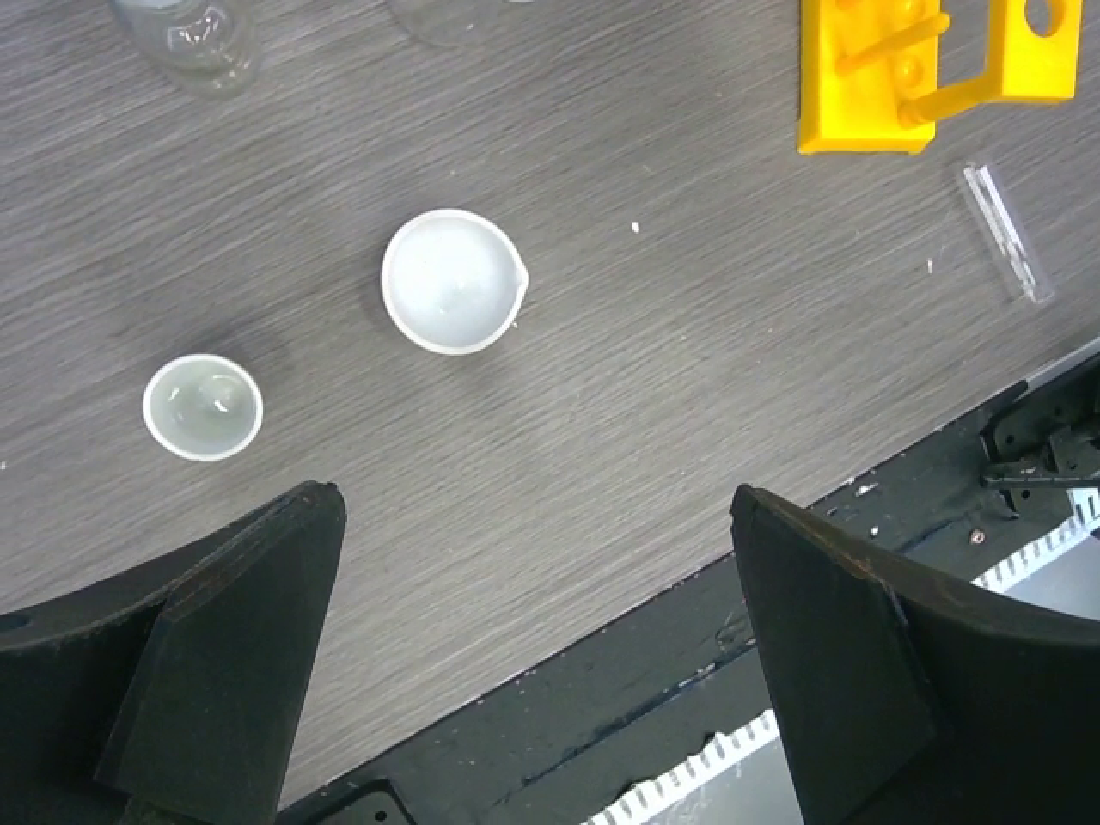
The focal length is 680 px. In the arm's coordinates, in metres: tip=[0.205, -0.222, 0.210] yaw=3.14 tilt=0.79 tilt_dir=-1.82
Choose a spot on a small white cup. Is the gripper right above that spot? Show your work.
Small white cup: pixel (203, 403)
Spot straight below the gripper: (446, 409)
Gap right in the image ~ -0.108 m
Gap up in the image ~ 0.007 m
Image right, in the arm's axes = (cos(yaw), sin(yaw)) = (cos(3.14), sin(3.14)) = (-1.000, 0.002)
Image up, in the arm's axes = (-sin(yaw), cos(yaw)) = (-0.002, -1.000)
Move = gap right * image right + gap up * image up = -0.108 * (-1.000, 0.002) + 0.007 * (-0.002, -1.000) = (0.108, -0.007) m
New position = tip + move = (0.205, -0.222) + (0.108, -0.007) = (0.313, -0.229) m
Length of the move = sqrt(0.108**2 + (-0.007)**2) = 0.108 m
Lined up (within 0.02 m)? 0.108 >= 0.02, so no
